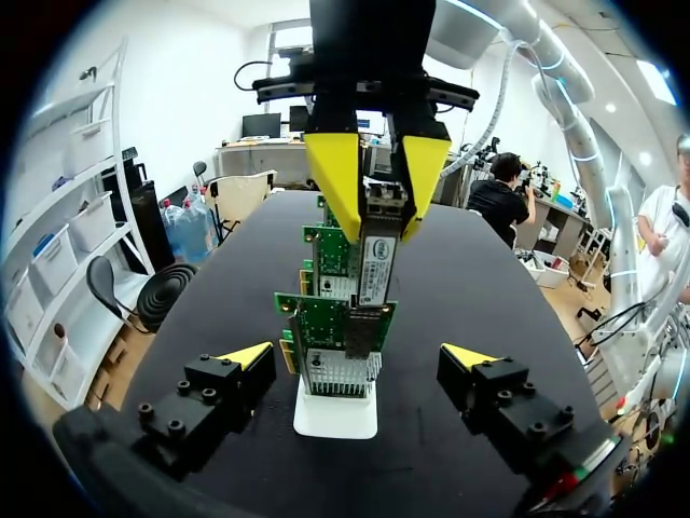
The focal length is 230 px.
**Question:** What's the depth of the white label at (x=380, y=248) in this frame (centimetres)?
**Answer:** That's 8.4 centimetres.

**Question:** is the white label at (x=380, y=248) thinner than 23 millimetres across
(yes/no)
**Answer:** Yes

